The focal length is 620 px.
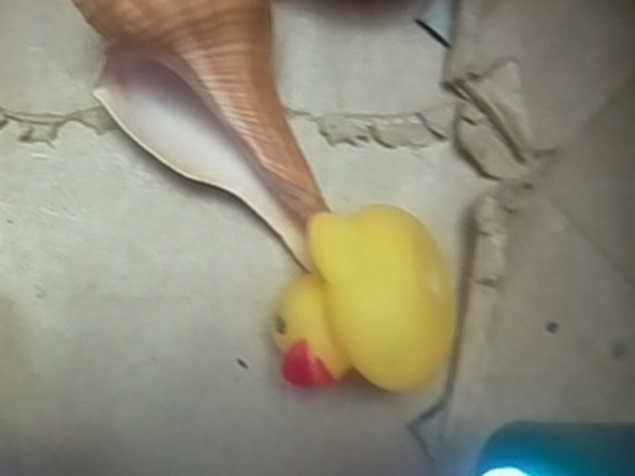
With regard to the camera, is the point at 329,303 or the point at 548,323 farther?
the point at 548,323

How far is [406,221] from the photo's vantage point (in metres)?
0.112

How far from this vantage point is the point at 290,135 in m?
0.110

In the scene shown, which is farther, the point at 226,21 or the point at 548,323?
the point at 548,323

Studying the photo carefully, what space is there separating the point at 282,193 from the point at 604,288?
2.64 inches

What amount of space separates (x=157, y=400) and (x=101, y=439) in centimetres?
1.3

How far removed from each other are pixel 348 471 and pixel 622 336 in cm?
6.0

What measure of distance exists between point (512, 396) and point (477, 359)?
10 mm

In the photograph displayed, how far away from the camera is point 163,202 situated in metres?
0.118

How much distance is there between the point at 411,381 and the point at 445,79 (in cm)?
5.9

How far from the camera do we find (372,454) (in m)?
0.120

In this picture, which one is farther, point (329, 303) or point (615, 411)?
point (615, 411)

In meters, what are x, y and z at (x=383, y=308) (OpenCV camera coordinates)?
(0.011, 0.012, 0.106)

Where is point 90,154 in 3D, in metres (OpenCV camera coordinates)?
(-0.044, -0.017, 0.116)

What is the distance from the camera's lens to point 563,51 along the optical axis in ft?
0.433

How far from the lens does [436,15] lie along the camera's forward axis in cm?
13.0

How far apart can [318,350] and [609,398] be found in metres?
0.062

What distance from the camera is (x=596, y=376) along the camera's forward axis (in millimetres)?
128

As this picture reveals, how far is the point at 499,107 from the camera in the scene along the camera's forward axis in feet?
0.416

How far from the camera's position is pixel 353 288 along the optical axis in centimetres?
10.6

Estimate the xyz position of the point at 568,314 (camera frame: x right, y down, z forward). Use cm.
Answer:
(4.9, 1.5, 12.8)
